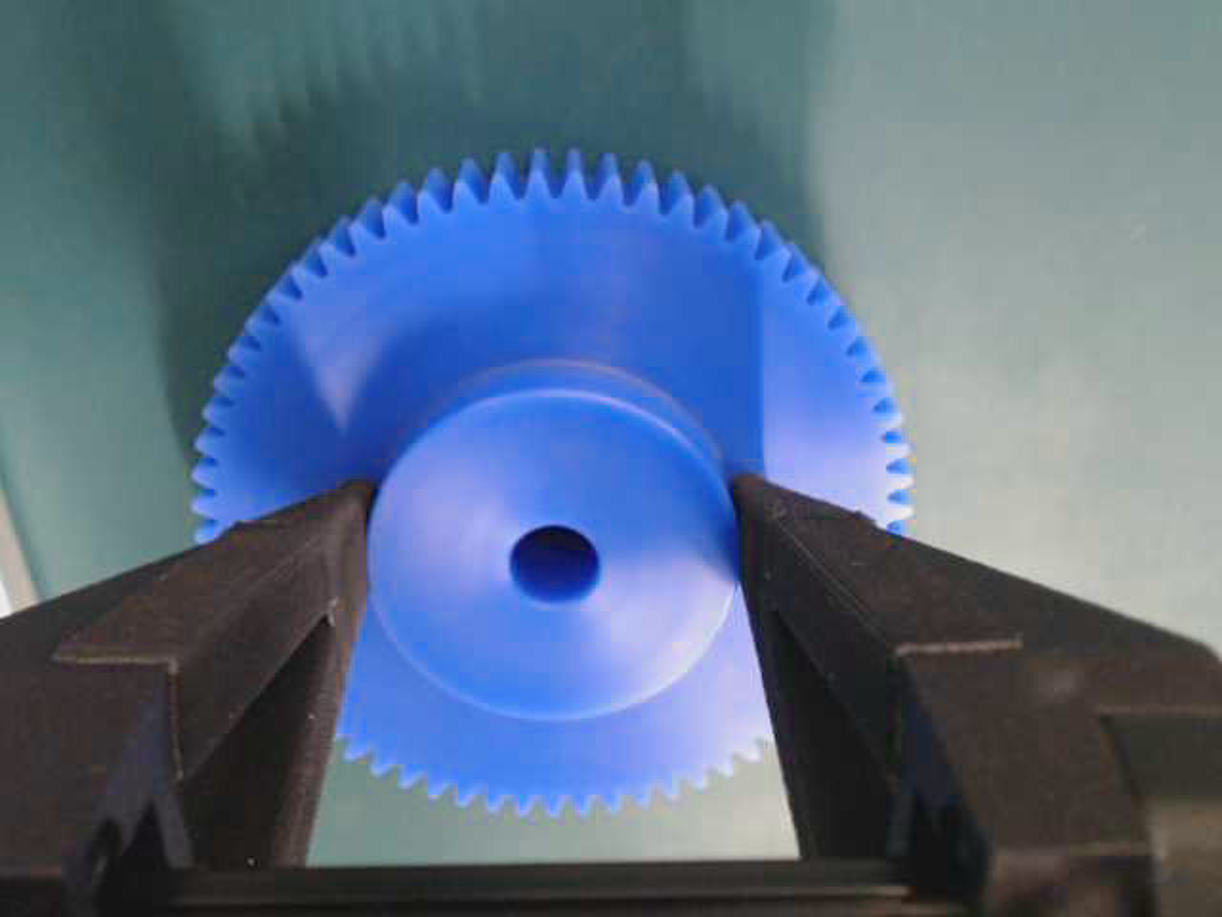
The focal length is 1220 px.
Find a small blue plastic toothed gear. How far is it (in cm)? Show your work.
Position in the image: (554, 572)
Edges: (370, 201), (751, 755)
Span in the image = sqrt((751 - 370)**2 + (755 - 201)**2) = 672 px
Physical span ~ 9.6 cm
Depth = focal length * physical span / span in the image = 1220 * 9.6 / 672 = 17.4 cm
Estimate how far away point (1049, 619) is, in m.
0.104
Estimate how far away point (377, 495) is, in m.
0.165
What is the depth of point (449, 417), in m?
0.153
